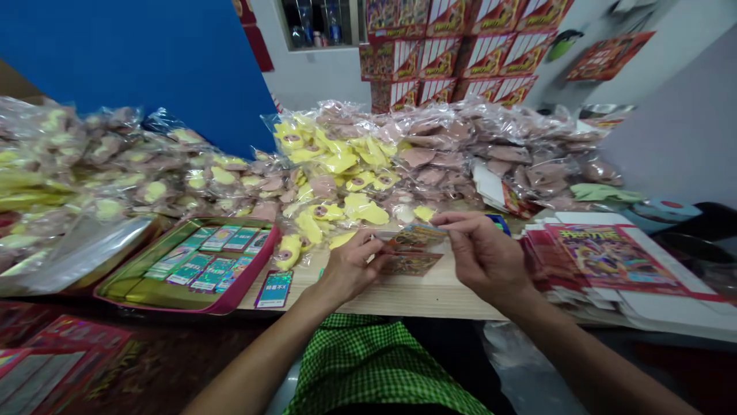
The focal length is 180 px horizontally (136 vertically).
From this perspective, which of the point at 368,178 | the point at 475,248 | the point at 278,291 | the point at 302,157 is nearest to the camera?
the point at 475,248

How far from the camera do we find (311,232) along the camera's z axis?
42.2cm

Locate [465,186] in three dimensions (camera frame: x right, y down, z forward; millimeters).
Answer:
(300, -87, 531)

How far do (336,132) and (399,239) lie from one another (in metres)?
0.394

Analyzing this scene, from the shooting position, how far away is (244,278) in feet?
1.177

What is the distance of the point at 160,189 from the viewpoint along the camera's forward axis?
1.612ft

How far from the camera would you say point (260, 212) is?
522 mm

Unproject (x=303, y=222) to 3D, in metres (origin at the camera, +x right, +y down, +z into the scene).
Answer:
(-0.141, 0.044, 0.429)

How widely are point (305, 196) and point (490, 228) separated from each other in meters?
0.432

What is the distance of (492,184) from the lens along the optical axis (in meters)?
0.481

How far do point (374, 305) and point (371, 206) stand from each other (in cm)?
28.8

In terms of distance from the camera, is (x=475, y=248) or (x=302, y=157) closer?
(x=475, y=248)

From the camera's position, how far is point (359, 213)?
1.580 ft

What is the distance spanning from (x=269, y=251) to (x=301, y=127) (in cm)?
41.8

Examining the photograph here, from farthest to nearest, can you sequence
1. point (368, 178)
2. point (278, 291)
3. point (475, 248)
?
1. point (368, 178)
2. point (278, 291)
3. point (475, 248)

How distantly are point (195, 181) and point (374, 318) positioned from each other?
0.719 metres

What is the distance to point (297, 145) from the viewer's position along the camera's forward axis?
46.3 cm

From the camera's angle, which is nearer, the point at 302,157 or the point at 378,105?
the point at 302,157

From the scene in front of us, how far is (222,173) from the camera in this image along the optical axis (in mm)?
506

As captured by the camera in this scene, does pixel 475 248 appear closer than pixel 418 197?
Yes

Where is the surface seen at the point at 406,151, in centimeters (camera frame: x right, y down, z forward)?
(12.2, -20.8, 50.0)

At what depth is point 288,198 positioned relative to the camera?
1.770 feet

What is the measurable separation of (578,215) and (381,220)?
414 millimetres
